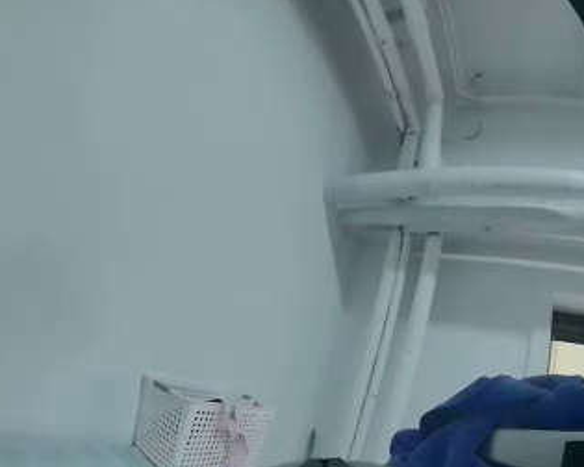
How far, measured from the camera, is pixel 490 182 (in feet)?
3.282

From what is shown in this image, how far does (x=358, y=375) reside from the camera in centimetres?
114.0

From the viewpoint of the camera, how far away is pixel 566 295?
3.294 ft

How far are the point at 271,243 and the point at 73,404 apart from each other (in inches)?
34.08

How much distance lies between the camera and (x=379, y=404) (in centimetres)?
103.4

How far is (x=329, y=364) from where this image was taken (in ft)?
4.752

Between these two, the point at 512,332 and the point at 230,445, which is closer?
the point at 230,445

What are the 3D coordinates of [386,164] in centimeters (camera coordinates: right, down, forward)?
(61.4, -48.3, 186.7)

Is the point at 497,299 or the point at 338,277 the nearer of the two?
the point at 497,299

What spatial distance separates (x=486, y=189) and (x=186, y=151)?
1.103 metres

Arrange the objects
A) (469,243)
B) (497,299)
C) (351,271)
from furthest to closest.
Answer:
(351,271), (469,243), (497,299)

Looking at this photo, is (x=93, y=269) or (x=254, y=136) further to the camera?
(x=254, y=136)

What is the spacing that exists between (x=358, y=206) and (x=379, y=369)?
0.840 meters

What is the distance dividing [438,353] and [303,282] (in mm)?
765

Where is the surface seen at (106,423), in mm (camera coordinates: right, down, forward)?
(-521, 465, 569)

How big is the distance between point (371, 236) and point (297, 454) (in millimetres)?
1345

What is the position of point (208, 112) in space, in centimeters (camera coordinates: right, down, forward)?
(-27.4, -41.0, 95.0)

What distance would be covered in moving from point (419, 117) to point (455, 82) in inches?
15.62

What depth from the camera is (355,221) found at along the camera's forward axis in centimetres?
153.8

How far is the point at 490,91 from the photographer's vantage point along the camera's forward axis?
1792 mm

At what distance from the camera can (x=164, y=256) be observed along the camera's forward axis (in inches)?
31.47

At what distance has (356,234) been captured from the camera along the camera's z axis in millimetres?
1730

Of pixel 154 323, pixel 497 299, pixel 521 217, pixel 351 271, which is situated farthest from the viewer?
pixel 351 271
